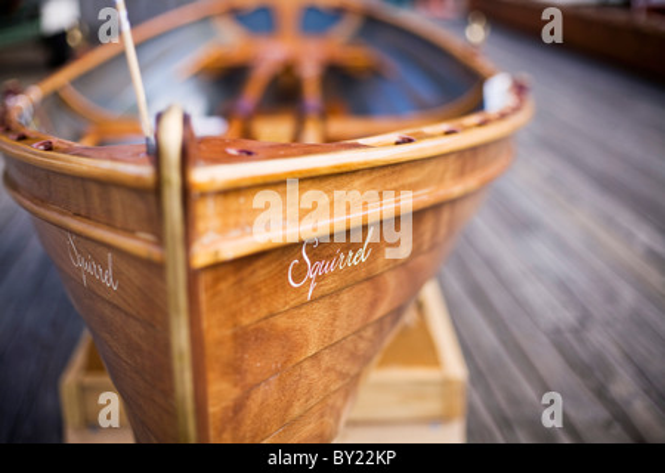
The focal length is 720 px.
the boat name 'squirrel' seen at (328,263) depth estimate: 886 millimetres.
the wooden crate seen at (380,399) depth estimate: 1183 millimetres.
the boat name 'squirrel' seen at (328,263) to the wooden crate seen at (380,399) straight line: 388 millimetres.
